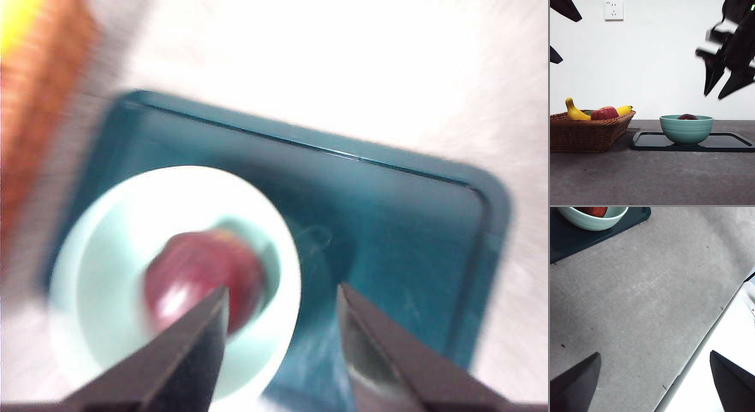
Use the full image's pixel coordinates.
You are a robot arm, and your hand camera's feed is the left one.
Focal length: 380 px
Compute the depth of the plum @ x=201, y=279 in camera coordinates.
Approximately 17.7 centimeters
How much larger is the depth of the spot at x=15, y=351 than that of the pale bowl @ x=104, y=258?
Approximately 5.2 centimeters
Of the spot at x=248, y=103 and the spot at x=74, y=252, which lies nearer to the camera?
The spot at x=74, y=252
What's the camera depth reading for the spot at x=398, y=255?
Approximately 21.4 centimeters
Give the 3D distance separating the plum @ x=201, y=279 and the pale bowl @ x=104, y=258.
Approximately 6.7 centimeters
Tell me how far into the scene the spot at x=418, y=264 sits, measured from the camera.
Approximately 21.1 centimeters
